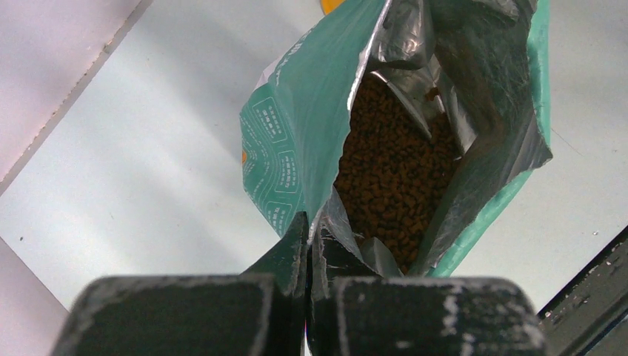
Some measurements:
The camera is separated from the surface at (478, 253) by 0.414 metres.
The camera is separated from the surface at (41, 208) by 0.515 metres.
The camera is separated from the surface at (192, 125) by 0.477 metres.
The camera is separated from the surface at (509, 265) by 0.409 metres.
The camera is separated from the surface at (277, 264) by 0.085 metres.
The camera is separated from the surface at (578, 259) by 0.396 metres.
